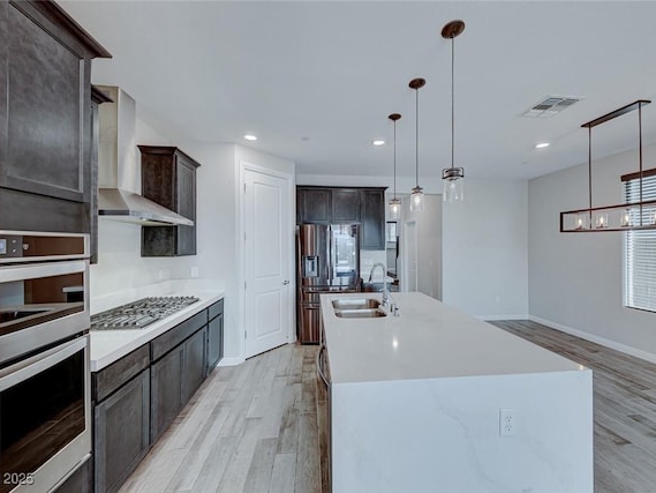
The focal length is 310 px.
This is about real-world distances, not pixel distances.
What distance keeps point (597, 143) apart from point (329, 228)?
357 cm

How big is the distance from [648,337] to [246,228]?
5.24 meters

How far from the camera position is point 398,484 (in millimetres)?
1314

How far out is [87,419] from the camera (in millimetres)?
1490

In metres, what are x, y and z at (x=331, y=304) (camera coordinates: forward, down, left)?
(2.94, 0.56, -0.04)

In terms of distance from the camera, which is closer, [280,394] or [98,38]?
[98,38]

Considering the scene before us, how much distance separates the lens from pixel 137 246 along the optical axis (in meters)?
3.12

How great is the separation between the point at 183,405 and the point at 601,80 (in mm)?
4145

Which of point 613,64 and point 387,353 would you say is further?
point 613,64

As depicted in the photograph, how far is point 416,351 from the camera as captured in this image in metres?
1.61

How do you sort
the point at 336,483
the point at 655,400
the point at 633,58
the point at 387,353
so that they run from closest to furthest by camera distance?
1. the point at 336,483
2. the point at 387,353
3. the point at 633,58
4. the point at 655,400

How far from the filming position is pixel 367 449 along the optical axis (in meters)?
1.30

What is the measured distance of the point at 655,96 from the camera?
2.44 m

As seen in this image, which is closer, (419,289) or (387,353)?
(387,353)

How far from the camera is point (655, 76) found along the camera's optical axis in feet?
7.01

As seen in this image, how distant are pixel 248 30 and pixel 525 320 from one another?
638 centimetres

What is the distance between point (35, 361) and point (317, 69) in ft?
7.11

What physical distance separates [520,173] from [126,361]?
6042 millimetres

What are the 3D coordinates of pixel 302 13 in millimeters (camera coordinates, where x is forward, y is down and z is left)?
(1611, -1222, 130)

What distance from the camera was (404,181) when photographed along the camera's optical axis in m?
5.68

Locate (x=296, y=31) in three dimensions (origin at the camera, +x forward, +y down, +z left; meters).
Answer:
(1.75, -1.22, 0.17)

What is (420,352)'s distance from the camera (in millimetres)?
1592

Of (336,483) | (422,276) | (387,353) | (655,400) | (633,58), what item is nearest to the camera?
(336,483)
